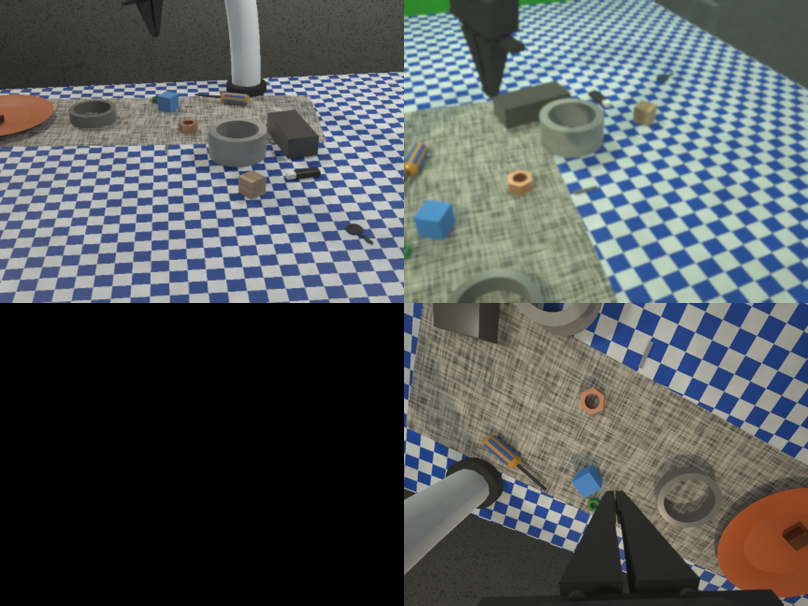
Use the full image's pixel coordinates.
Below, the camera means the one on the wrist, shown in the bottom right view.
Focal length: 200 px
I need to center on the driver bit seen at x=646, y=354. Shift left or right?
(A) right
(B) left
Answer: A
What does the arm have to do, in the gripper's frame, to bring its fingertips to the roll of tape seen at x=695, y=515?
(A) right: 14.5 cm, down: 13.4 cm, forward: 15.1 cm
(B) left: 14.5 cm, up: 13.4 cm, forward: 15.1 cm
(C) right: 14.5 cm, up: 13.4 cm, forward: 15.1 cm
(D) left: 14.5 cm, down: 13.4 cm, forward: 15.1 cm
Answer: A
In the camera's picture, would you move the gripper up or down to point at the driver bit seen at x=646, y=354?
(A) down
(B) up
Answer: B
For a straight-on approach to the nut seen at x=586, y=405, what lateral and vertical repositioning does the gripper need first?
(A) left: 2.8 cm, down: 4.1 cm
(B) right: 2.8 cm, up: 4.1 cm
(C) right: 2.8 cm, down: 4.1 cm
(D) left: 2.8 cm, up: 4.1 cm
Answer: D
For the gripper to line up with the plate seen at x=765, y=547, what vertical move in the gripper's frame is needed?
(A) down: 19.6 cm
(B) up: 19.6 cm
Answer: A
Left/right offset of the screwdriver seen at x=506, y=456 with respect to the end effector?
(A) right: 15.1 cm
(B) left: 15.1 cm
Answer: B
